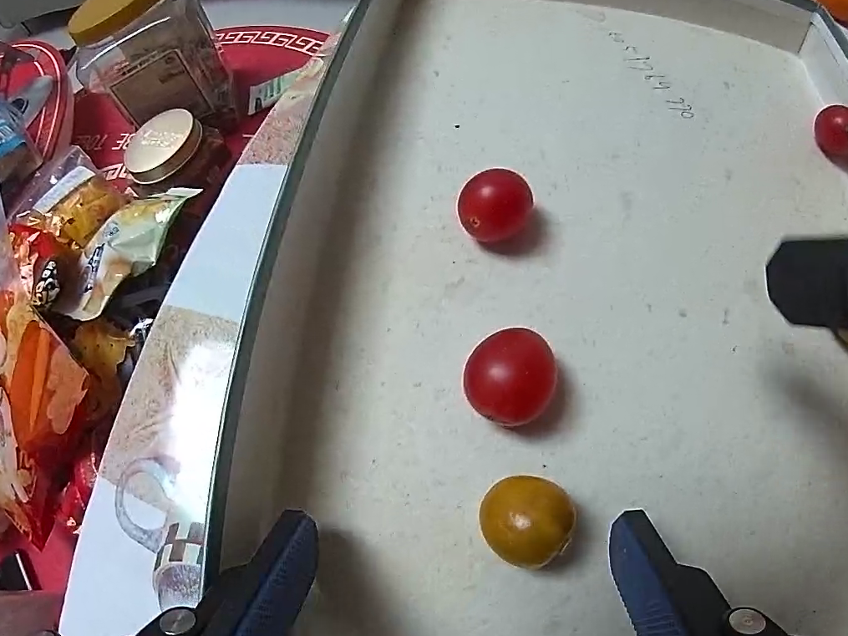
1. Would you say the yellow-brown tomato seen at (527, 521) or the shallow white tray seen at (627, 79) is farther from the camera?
The shallow white tray.
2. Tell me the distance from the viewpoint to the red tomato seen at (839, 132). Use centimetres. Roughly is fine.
About 15 centimetres.
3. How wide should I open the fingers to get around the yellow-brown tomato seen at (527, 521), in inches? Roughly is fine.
About 1 inch.
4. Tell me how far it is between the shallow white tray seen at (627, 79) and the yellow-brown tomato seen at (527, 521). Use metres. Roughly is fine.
About 0.17 metres.
